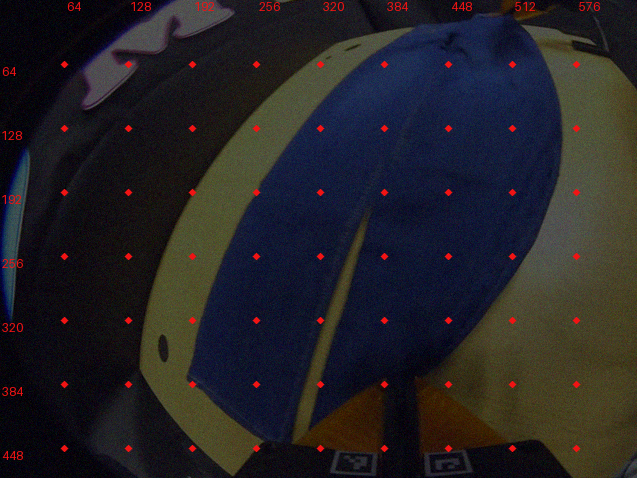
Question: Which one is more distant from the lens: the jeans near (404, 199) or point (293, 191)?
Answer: That's point (293, 191).

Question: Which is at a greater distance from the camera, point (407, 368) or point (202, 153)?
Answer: Point (202, 153) is farther.

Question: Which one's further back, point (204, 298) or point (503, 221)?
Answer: I think point (204, 298).

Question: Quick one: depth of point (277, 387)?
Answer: I'd say 201 millimetres.

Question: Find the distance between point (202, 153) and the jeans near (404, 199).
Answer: Somewhere around 410 millimetres.

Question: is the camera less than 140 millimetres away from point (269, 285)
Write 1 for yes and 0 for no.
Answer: 0

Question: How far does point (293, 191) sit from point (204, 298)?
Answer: About 176 millimetres apart.

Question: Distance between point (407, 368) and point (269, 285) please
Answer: Estimated: 150 millimetres.

